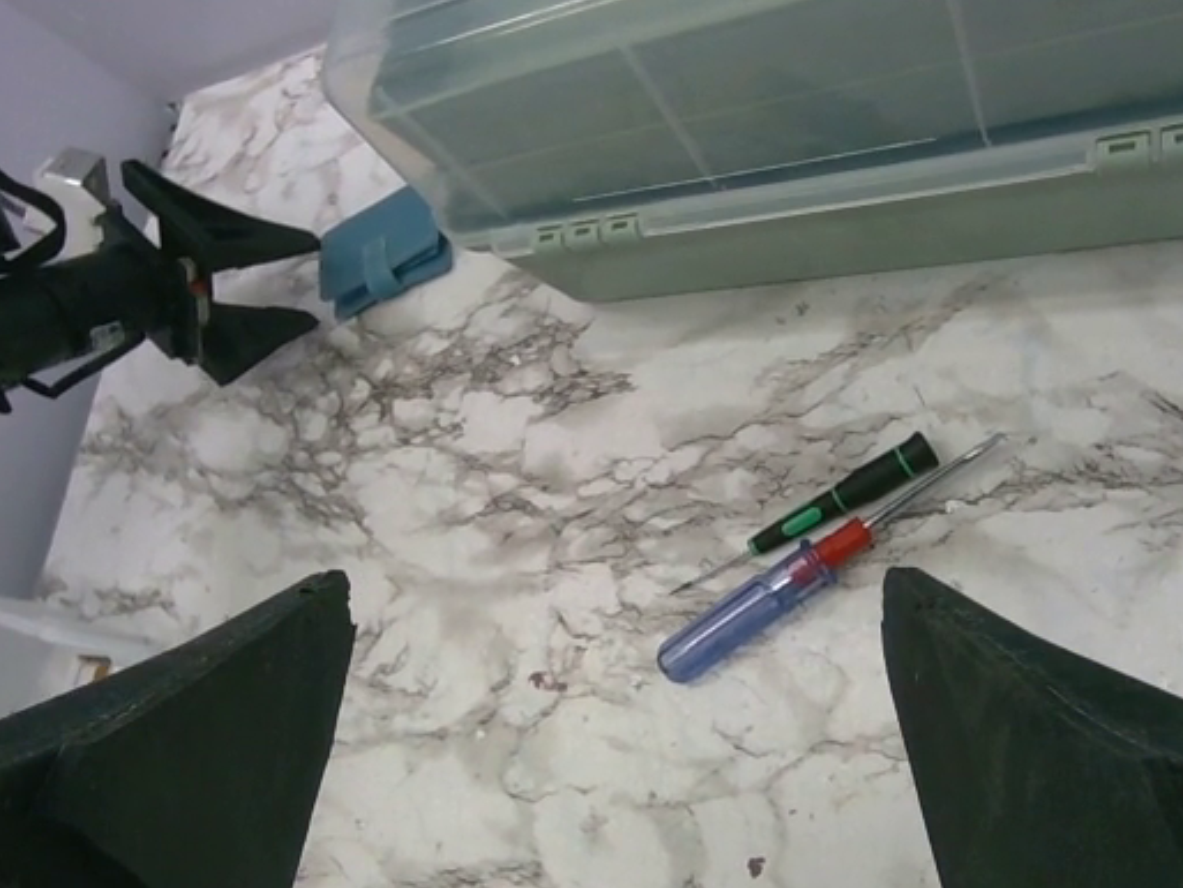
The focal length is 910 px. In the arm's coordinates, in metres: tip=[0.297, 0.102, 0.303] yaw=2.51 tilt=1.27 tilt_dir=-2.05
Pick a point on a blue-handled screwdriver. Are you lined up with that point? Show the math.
Blue-handled screwdriver: at (782, 589)
Spot straight below the gripper: (952, 724)
Error right in the image ~ -0.065 m
Error up in the image ~ 0.064 m
Image right, in the arm's axes = (cos(yaw), sin(yaw)) = (cos(2.51), sin(2.51)) = (-0.807, 0.590)
Image up, in the arm's axes = (-sin(yaw), cos(yaw)) = (-0.590, -0.807)
Move = error right * image right + error up * image up = -0.065 * (-0.807, 0.590) + 0.064 * (-0.590, -0.807) = (0.015, -0.090) m
Target = tip + move = (0.297, 0.102) + (0.015, -0.090) = (0.312, 0.012) m
Distance to move = sqrt(0.015**2 + (-0.090)**2) = 0.091 m
Lined up (within 0.02 m)? 0.091 >= 0.02, so no
